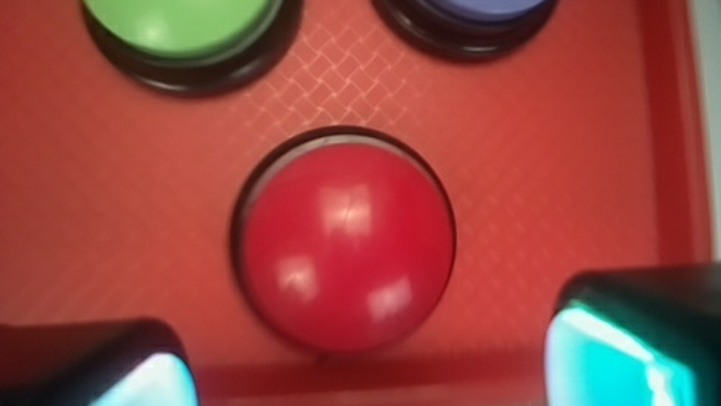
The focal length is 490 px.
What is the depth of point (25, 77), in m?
0.186
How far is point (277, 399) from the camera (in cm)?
17.5
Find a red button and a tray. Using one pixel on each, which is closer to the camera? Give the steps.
Red button: at (344, 236), depth ≈ 15.7 cm
Tray: at (84, 188), depth ≈ 18.5 cm
Compare the depths: 15.7 < 18.5
Answer: red button
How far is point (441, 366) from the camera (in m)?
0.193
